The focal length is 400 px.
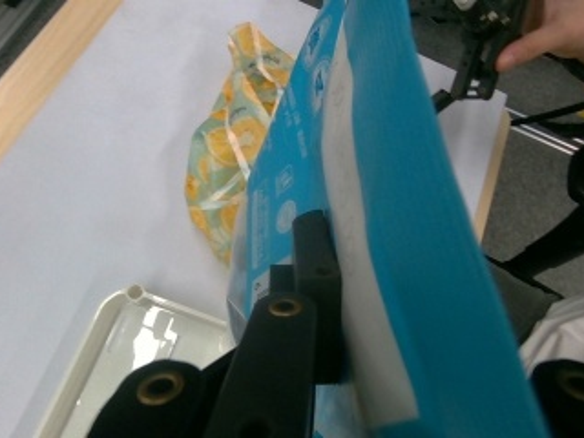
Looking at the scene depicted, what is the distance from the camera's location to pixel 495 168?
53.0 centimetres

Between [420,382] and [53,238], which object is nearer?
[420,382]

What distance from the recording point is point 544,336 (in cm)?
52.8

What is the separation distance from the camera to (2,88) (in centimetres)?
43.9

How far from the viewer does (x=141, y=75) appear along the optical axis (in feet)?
1.51

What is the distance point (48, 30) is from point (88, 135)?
15.8 cm

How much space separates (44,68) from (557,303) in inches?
29.82

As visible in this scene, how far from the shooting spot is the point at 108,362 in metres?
0.36

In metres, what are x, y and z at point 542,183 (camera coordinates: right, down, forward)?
(0.949, -0.135, 1.502)

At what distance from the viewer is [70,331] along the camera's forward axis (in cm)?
37.0

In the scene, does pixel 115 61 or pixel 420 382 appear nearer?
pixel 420 382

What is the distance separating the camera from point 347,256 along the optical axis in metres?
0.09

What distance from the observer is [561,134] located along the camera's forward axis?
159.0 cm

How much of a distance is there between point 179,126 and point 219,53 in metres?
0.11

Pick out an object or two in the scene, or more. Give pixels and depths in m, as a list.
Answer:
- blue snack pouch [393, 227]: 0.072 m

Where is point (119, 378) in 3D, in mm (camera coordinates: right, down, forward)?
(-160, 148, 363)

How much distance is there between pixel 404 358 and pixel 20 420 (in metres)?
0.41
